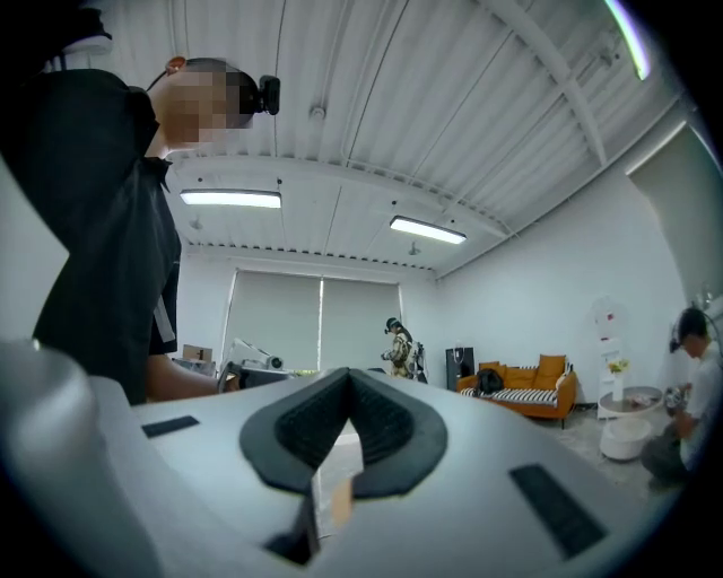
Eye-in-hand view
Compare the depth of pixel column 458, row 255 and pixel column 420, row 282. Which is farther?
pixel column 420, row 282
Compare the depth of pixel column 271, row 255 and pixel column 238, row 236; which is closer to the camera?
pixel column 238, row 236
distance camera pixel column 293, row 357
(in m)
2.77
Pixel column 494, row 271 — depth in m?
2.51
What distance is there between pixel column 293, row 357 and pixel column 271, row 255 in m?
1.89
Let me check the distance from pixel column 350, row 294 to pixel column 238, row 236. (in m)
2.32
